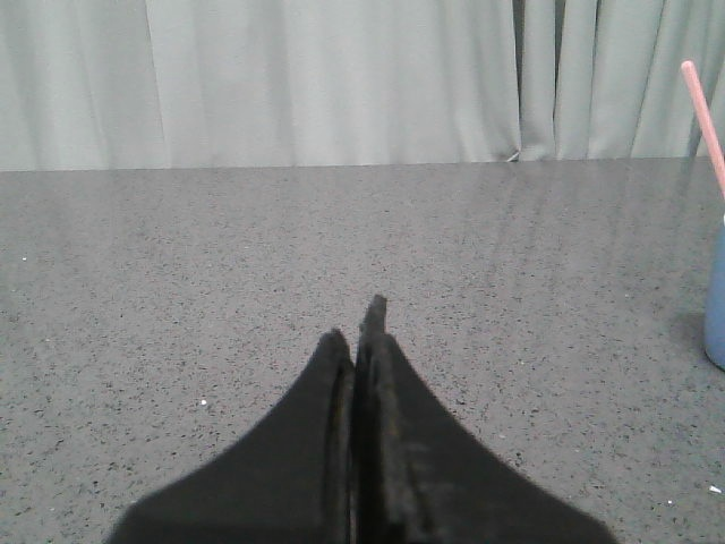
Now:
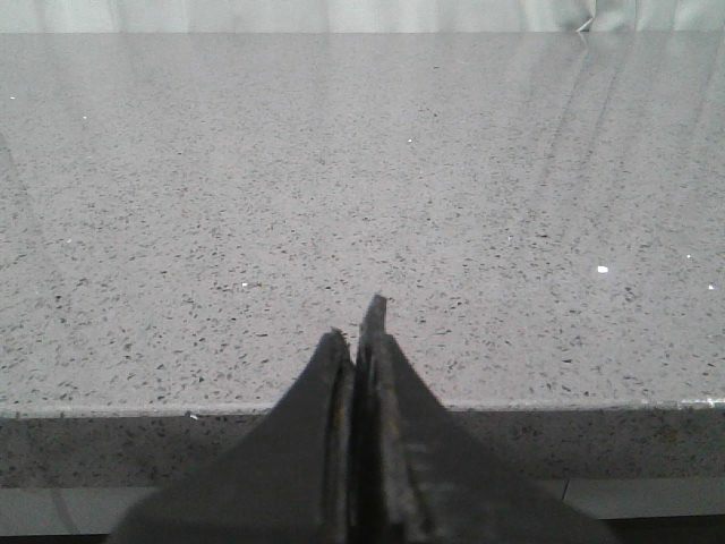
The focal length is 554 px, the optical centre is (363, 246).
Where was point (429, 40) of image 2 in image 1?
[382, 174]
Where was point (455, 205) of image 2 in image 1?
hidden
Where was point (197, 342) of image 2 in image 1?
hidden
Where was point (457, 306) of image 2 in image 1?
hidden
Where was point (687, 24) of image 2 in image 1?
[598, 154]
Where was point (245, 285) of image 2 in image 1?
hidden
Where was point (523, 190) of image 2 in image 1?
[448, 354]
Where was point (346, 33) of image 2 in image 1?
[310, 165]
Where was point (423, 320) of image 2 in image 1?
hidden
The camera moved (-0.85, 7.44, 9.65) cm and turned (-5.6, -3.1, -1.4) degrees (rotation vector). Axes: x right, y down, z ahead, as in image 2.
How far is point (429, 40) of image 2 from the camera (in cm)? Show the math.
Match in image 1: (382, 174)
Lens distortion: small
Corrected for the turn = (382, 174) rotated by (5.6, 3.1, 1.4) degrees = (415, 119)
Disparity in y = 119 − 40 = 79 px
Pixels from centre = 119 − 246 = -127 px
Depth = (focal length × move down − pixels from centre × move ahead) ÷ disparity = (554 × 7.44 − (-127) × 9.65) ÷ 79 = (4121.76 − (-1225.55)) ÷ 79 = 5347.31 ÷ 79 = 67.7 cm
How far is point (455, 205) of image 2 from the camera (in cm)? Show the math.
Match in image 1: hidden, so can't triangulate
Depth ≈ 31.0 cm
